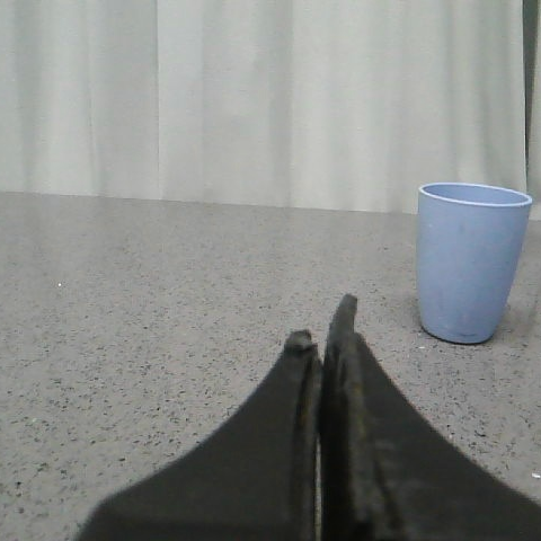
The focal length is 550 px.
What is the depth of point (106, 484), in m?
0.246
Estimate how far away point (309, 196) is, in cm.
80.3
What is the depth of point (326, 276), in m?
0.526
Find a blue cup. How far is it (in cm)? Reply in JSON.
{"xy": [471, 224], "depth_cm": 36.3}
